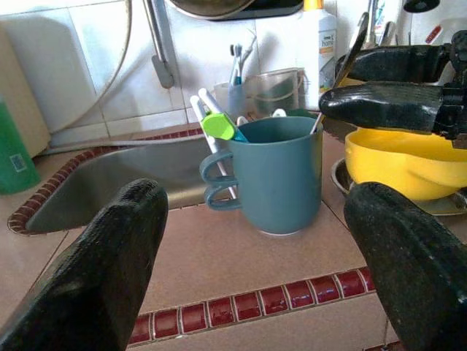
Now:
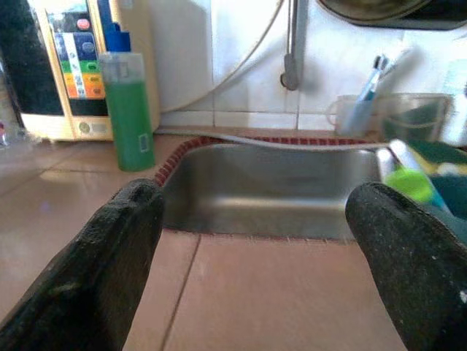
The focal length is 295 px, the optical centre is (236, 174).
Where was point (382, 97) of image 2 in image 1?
[248, 79]
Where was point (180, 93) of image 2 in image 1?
[66, 110]
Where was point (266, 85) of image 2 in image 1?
[149, 88]
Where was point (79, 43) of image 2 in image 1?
out of view
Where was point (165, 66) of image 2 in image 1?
[42, 87]
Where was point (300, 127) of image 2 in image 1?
[190, 120]
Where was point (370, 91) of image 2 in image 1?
[236, 76]
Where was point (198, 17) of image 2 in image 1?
[63, 34]
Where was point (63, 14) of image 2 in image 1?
out of view
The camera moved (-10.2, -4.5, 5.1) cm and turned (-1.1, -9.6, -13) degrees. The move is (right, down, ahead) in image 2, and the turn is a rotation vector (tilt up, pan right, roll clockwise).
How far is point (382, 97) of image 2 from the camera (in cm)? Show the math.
Same point in image 1: (248, 79)
Lens distortion: small
Without the rotation = (248, 79) rotated by (1.1, 9.6, 13) degrees = (321, 81)
Shift in x = 321 - 382 = -61 px
Pixels from centre = 321 - 236 = 85 px
Depth = (focal length · move right - pixels from centre · move ahead) / shift = (295 · (-10.2) - 85 · 5.1) / (-61) = (-3009 - 433.5) / (-61) = -3442.5 / (-61) = 56.4 cm
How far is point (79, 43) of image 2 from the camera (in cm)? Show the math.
Same point in image 1: out of view, so can't triangulate
Estimated depth ≈ 45.6 cm
